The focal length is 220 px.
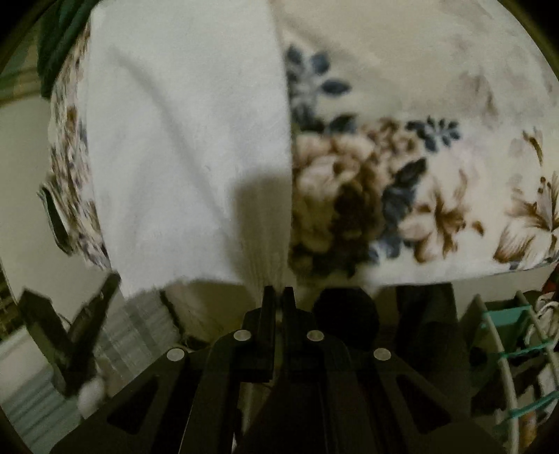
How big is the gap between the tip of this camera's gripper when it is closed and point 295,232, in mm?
96

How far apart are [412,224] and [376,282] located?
0.069 meters

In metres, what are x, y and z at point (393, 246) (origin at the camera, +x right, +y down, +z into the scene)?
(0.106, 0.009, 0.174)

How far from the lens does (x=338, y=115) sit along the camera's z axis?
0.485ft

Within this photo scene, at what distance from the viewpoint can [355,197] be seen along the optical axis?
17.5cm

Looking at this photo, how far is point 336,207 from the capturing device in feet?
0.614

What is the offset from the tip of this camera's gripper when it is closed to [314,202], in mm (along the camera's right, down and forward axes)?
(34, -69, 65)

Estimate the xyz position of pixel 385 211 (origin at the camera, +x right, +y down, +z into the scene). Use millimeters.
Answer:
(93, -22, 167)

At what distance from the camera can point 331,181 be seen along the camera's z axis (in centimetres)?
18.0

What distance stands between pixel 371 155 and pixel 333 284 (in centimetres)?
13.3

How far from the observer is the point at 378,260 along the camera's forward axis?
0.185 metres

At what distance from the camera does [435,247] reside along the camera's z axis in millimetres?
153

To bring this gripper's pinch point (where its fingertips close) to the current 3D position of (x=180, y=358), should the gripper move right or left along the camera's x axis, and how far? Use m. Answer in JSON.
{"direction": "left", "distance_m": 0.037}

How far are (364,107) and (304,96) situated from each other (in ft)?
0.161

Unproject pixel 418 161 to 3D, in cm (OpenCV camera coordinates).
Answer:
(11.5, -6.1, 13.9)

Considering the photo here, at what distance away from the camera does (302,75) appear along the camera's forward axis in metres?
0.131

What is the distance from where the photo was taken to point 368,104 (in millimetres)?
133

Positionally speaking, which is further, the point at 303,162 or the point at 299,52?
the point at 303,162

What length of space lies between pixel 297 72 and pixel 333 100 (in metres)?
0.036

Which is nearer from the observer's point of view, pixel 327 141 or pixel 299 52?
pixel 299 52

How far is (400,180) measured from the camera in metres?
0.151

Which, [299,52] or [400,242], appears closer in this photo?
[299,52]

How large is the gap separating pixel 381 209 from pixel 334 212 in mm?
43

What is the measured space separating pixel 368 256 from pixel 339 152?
9.8 cm
